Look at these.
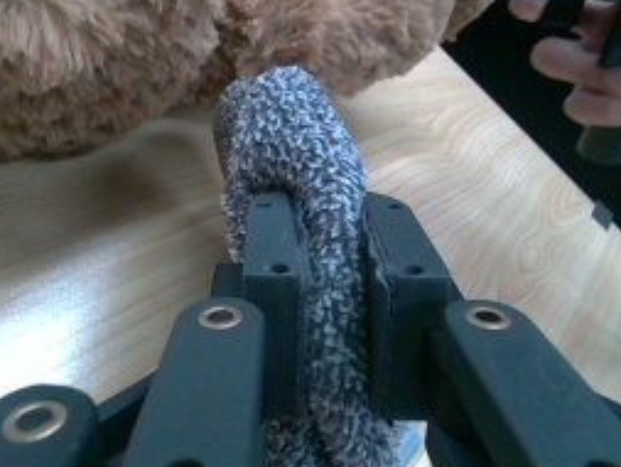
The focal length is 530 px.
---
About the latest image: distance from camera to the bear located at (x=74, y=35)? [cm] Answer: Depth: 14.3 centimeters.
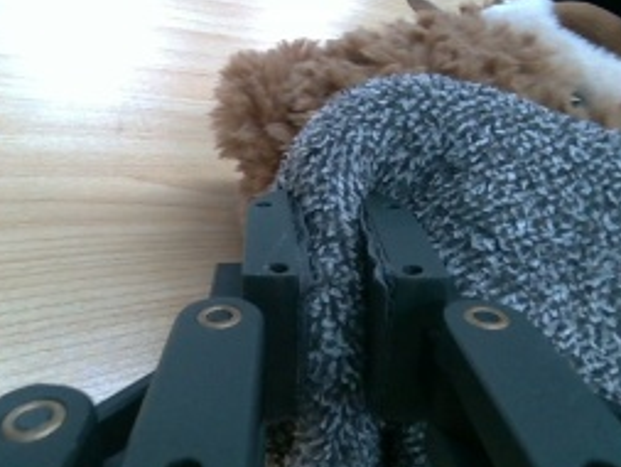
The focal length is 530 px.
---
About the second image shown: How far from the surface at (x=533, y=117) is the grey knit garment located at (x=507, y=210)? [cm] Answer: It comes to 2.3 centimeters.
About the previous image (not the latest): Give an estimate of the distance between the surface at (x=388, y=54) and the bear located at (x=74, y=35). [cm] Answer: Close to 13.0 centimeters.
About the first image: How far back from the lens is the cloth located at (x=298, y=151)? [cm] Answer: 11.0 centimeters, roughly.
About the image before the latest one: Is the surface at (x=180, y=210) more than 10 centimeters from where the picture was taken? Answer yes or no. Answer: Yes
